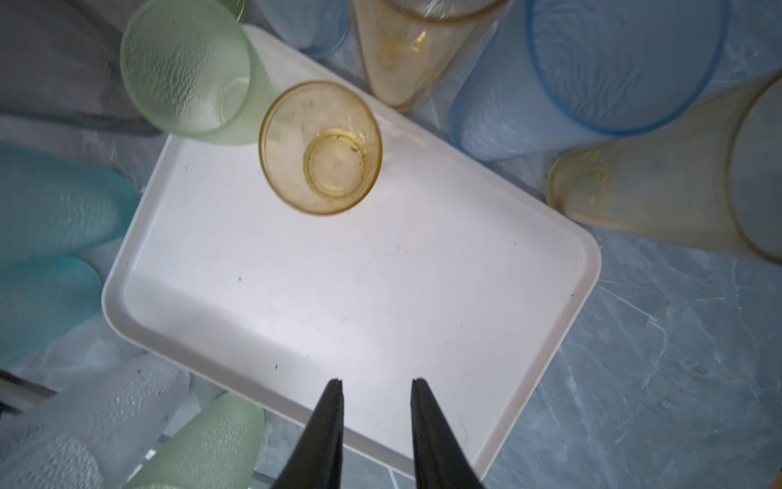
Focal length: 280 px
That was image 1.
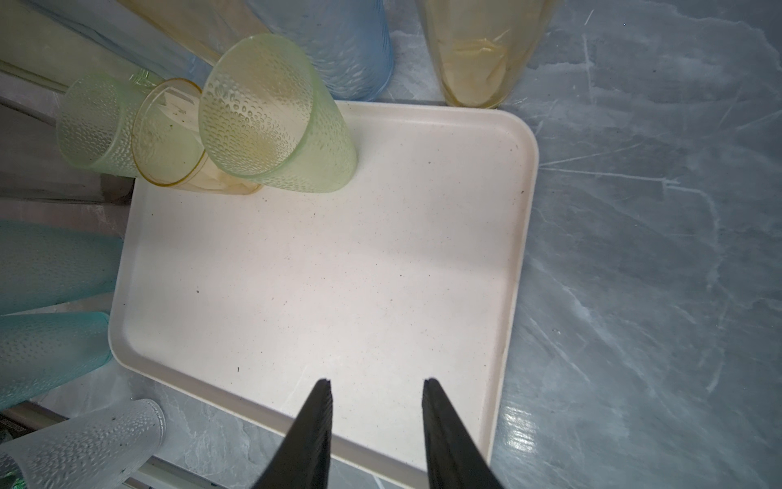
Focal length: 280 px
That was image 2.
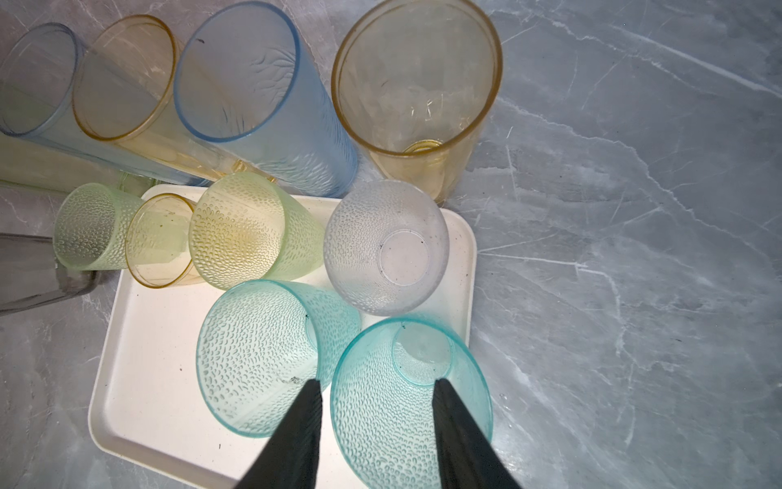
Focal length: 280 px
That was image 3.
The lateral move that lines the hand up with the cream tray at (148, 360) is 25 centimeters to the left.
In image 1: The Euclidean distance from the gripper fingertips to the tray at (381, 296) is 16 centimeters.
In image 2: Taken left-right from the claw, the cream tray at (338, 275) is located 4 centimeters to the left.
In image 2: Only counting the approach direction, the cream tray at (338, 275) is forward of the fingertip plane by 14 centimeters.
